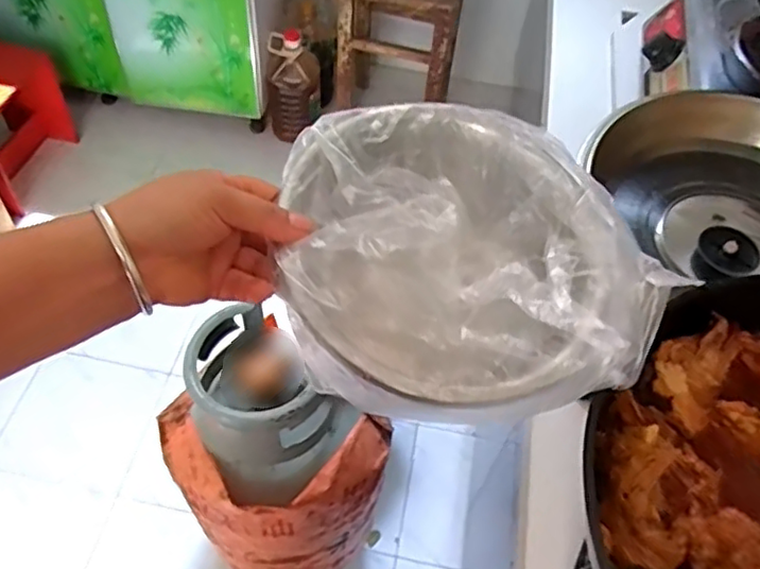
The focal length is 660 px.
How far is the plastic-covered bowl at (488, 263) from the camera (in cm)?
42.6
